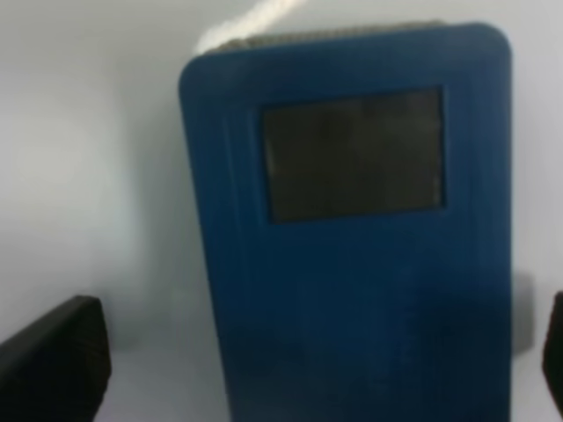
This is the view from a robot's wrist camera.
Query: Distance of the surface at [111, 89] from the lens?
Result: 12.9 centimeters.
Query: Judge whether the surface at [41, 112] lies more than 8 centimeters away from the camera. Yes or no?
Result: Yes.
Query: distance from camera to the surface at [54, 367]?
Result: 10.3 centimeters.
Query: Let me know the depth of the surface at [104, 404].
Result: 14.4 centimeters.
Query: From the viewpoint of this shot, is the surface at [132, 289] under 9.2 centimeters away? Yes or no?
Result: No.
